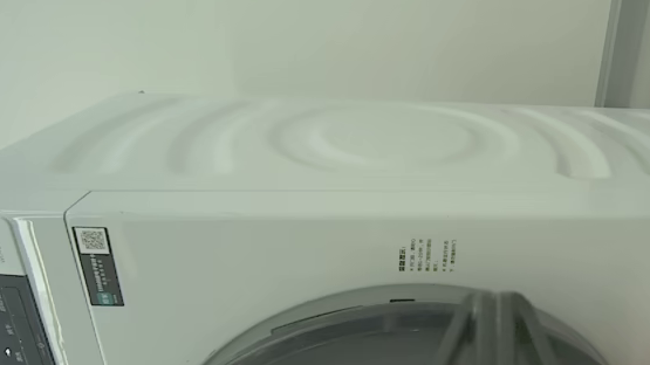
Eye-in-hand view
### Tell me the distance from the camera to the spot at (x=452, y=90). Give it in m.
0.991

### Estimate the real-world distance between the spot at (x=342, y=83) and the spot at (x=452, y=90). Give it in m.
0.179

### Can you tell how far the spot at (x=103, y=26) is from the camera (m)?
1.044

